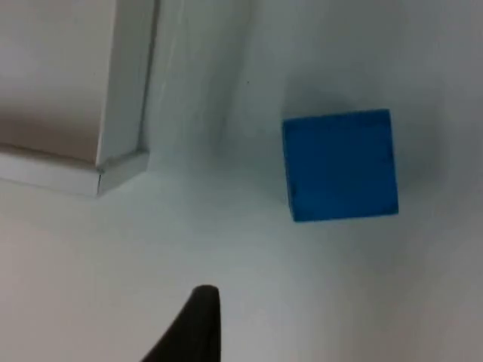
the blue block grip opening (centimeters)	4.9
depth to the blue block (centimeters)	21.2
